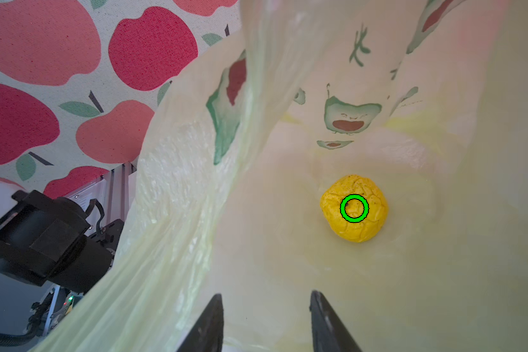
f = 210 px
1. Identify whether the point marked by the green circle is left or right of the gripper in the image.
right
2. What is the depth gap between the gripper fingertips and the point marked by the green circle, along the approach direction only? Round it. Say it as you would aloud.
fourteen centimetres
